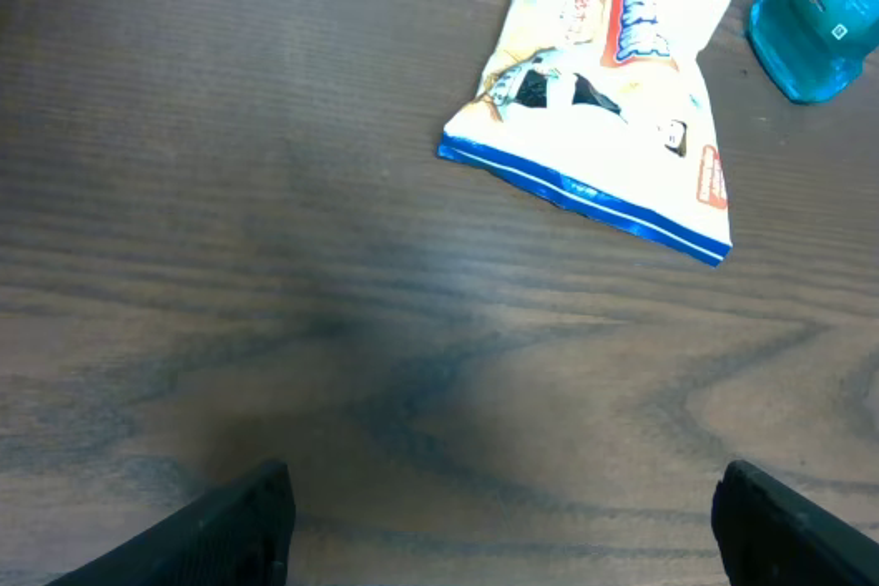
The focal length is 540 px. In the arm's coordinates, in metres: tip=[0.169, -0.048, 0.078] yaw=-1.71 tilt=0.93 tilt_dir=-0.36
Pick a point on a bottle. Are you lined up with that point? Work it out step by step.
Bottle: pixel (813, 35)
Going straight down, the gripper lands at: (416, 519)
Error right in the image ≈ 0.201 m
Error up in the image ≈ 0.255 m
Image right, in the arm's axes = (cos(yaw), sin(yaw)) = (cos(-1.71), sin(-1.71)) = (-0.139, -0.990)
Image up, in the arm's axes = (-sin(yaw), cos(yaw)) = (0.990, -0.139)
Move = error right · image right + error up · image up = 0.201 · (-0.139, -0.990) + 0.255 · (0.990, -0.139) = (0.225, -0.234) m
Goal = tip + move = (0.169, -0.048) + (0.225, -0.234) = (0.394, -0.282) m
Distance to move = √(0.225² + (-0.234)²) = 0.325 m
Lined up (within 0.02 m)? 0.325 ≥ 0.02, so no
